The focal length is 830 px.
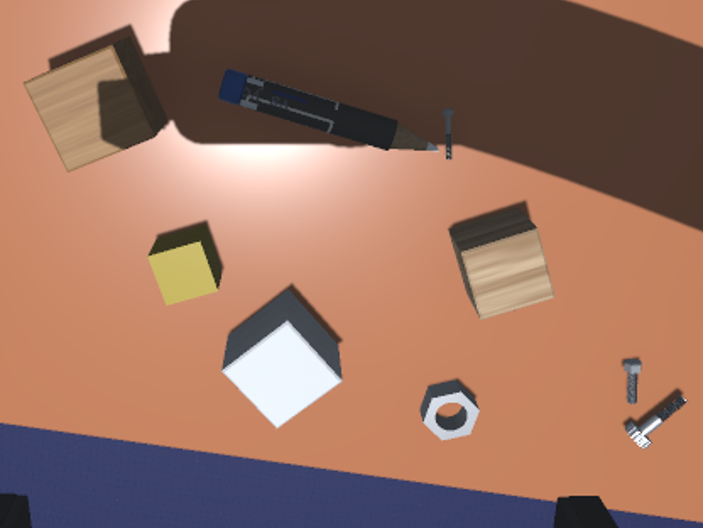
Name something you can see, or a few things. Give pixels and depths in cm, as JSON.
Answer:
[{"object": "block", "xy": [283, 359], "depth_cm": 38.6}, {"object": "nut", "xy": [453, 422], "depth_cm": 44.3}, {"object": "cube", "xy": [185, 264], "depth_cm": 38.2}, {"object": "bolt", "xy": [448, 129], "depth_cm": 39.0}, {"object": "marker", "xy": [318, 112], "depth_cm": 37.3}]

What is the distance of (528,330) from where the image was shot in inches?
17.09

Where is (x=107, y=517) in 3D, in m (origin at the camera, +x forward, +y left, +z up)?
(1.328, 0.397, -0.411)

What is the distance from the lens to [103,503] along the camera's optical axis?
1.319m

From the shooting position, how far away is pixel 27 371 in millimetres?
424

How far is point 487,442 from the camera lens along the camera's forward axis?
45.6cm

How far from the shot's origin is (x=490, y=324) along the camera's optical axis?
0.431 metres

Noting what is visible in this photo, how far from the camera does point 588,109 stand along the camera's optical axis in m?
0.396

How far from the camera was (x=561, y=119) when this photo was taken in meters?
0.397

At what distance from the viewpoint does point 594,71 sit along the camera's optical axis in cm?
39.0

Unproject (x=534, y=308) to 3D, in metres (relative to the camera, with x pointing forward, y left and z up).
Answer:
(0.430, -0.093, -0.023)
